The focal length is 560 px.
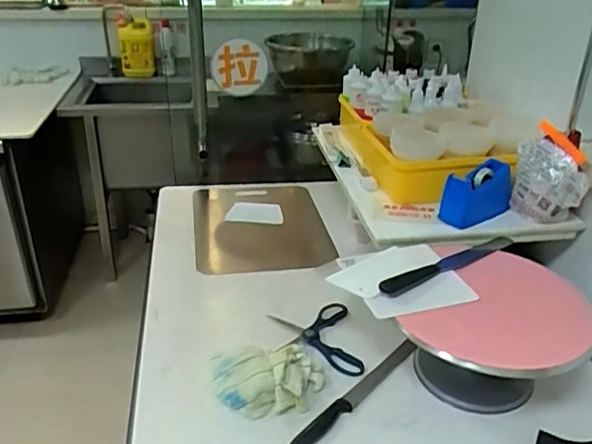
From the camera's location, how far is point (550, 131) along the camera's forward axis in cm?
97.4

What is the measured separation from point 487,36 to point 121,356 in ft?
4.781

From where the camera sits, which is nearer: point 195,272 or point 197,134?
point 195,272

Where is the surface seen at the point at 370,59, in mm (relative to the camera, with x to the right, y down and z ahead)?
(330, -722, 2480)

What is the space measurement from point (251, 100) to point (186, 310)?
1.579 meters

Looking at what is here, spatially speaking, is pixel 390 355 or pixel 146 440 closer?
pixel 146 440

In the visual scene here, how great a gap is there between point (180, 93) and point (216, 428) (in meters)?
2.024

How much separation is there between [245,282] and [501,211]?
0.483m

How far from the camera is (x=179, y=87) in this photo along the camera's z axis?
8.457 ft

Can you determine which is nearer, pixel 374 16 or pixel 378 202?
pixel 378 202

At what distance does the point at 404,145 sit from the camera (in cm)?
105.9

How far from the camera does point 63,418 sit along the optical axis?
1.777m

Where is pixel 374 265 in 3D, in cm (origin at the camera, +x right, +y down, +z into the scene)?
(12.0, 6.7, 85.4)

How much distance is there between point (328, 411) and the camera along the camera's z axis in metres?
0.786

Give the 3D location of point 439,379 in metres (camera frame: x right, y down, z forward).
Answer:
(0.216, 0.236, 0.840)

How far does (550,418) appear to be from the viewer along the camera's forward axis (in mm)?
786

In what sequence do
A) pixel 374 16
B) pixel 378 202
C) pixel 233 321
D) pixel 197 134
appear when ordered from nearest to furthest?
pixel 233 321 < pixel 378 202 < pixel 197 134 < pixel 374 16

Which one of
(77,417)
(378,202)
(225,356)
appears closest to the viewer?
(225,356)

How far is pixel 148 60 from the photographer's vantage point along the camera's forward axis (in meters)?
2.654

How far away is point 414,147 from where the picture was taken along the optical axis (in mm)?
1073

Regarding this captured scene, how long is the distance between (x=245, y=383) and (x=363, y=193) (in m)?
0.458

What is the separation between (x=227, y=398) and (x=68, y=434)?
119.7cm

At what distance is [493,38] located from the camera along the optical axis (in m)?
1.287
